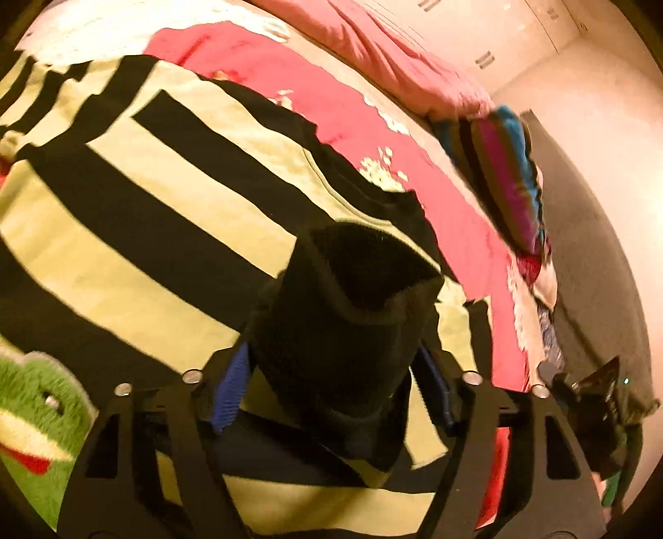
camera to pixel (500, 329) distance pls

Maybe 0.376 m.

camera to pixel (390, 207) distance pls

Maybe 0.263 m.

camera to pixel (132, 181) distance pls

Maybe 0.114 m.

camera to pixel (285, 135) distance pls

Maybe 0.210 m.

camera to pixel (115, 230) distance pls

Maybe 0.101 m.

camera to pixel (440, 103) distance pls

Maybe 0.589 m.

